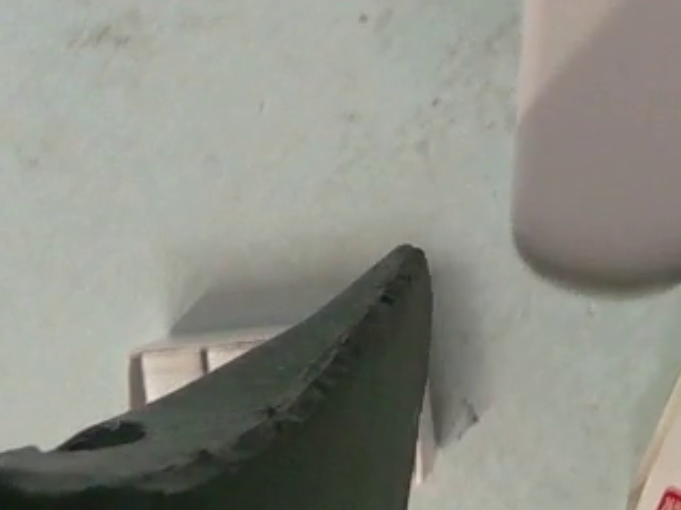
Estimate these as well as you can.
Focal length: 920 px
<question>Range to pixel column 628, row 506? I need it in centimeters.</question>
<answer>About 16.8 centimetres.</answer>
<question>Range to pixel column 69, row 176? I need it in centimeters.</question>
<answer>About 20.6 centimetres.</answer>
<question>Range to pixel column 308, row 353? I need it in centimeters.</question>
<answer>About 10.5 centimetres.</answer>
